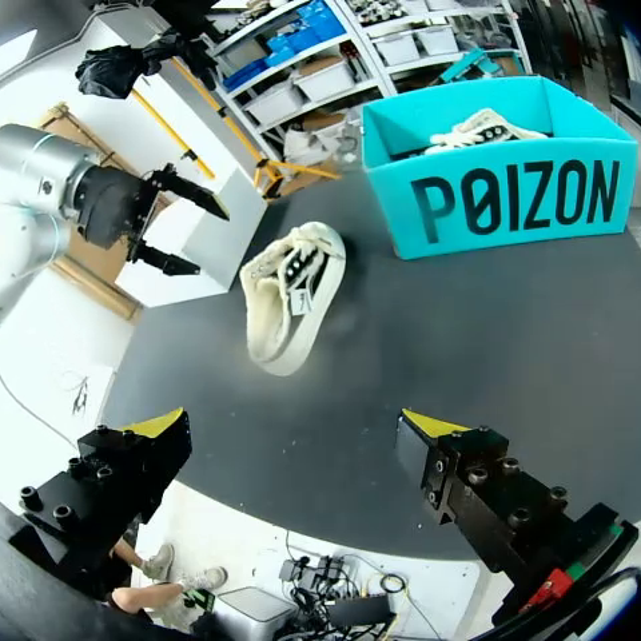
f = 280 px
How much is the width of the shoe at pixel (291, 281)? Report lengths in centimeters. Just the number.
13.0
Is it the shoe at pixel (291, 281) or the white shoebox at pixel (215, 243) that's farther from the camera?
white shoebox
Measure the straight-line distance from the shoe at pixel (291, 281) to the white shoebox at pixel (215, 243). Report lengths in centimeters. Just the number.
26.6
